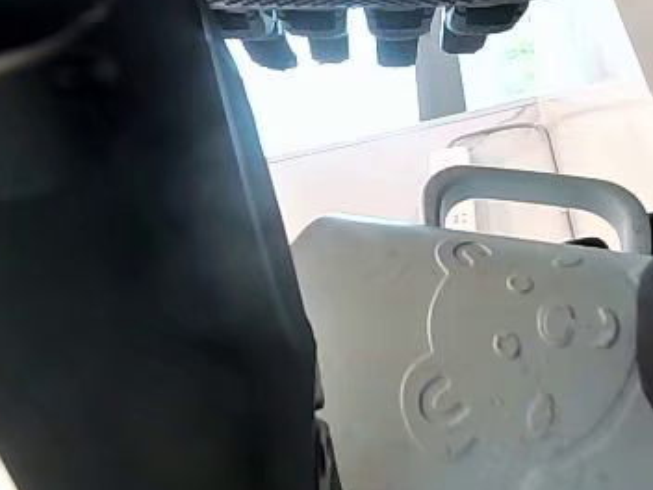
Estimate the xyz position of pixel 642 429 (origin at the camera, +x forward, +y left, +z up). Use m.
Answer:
(0.105, -0.059, -0.034)

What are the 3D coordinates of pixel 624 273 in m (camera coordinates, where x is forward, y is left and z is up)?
(0.114, -0.062, -0.006)

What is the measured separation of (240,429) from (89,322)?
0.073ft

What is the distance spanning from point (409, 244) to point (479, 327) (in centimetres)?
2.4

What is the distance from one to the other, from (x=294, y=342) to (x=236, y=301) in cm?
1.3

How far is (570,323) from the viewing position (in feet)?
0.371

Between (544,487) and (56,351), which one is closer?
(56,351)

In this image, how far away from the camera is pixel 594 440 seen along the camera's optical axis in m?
0.107

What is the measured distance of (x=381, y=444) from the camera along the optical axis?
0.117 m

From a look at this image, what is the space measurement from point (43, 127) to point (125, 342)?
2.2cm

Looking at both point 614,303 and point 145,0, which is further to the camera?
point 614,303

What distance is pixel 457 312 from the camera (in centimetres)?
12.0

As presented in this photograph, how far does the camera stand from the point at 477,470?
112mm

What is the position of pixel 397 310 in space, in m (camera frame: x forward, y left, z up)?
(0.123, -0.016, -0.014)

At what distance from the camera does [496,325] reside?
117 millimetres

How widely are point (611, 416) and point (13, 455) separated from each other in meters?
0.097

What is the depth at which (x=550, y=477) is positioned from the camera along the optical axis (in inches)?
4.26

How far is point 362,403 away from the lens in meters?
0.120

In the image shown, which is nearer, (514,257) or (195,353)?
(195,353)

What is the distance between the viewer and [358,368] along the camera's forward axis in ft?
0.400

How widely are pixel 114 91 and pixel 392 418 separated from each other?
8.9 centimetres
